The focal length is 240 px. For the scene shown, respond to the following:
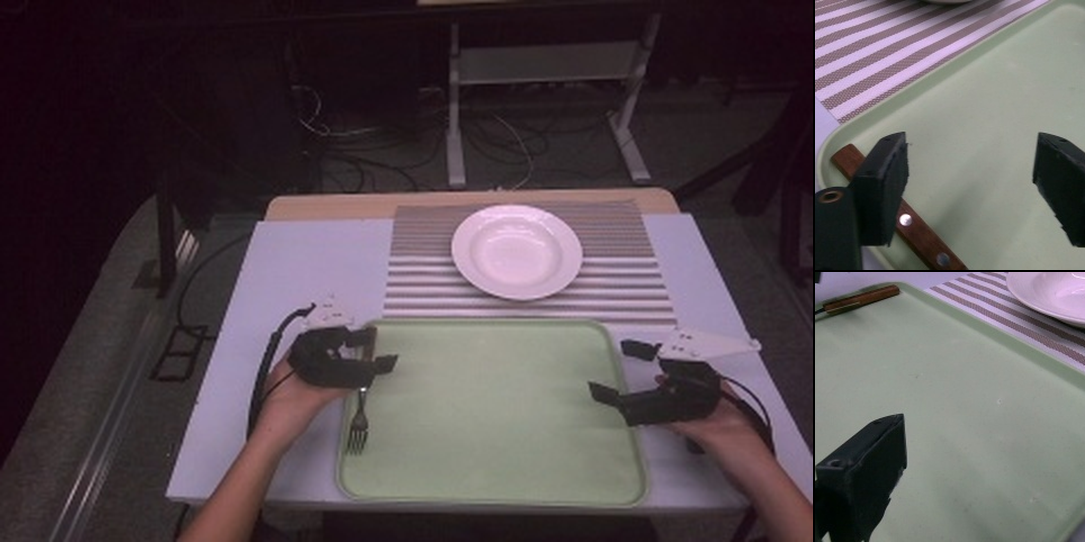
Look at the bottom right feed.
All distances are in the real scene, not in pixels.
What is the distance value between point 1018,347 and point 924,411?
0.336 ft

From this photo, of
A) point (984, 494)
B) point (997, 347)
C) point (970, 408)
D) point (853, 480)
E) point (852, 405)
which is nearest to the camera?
point (853, 480)

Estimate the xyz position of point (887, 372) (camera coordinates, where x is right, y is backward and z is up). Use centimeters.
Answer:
(-5.5, -23.1, 3.1)

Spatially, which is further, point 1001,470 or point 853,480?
point 1001,470

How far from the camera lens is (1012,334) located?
246mm

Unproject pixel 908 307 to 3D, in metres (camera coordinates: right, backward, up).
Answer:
(-0.051, -0.320, 0.127)

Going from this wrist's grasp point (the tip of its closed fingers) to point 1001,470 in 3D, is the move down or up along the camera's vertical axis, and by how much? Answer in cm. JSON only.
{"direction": "down", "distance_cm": 3.0}

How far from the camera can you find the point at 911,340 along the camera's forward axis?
265 mm

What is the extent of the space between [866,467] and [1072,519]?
4.16 inches

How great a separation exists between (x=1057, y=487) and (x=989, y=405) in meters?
0.08

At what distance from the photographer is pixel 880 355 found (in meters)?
0.25

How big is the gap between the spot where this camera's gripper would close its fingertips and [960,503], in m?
0.06

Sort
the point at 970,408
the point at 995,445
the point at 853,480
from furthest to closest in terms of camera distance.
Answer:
the point at 970,408
the point at 995,445
the point at 853,480

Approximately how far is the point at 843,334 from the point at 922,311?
0.09 meters

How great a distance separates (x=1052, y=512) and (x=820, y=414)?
18.5cm

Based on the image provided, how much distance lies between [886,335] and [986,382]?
0.14 metres

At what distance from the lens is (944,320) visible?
0.28 meters

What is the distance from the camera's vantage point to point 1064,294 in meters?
0.28

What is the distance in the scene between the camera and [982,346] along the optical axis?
23.5 centimetres

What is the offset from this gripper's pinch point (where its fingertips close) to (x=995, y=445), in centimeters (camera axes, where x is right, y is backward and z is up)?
(0.5, -4.7, -1.7)

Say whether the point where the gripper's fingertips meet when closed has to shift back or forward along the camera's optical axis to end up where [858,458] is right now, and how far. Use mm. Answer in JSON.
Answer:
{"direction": "back", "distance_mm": 44}

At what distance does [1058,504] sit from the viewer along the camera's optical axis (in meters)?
0.12

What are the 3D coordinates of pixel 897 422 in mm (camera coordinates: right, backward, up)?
(-18, -87, -5)

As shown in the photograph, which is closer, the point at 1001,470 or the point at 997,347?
the point at 1001,470

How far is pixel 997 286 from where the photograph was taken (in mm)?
337

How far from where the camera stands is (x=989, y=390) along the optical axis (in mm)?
192
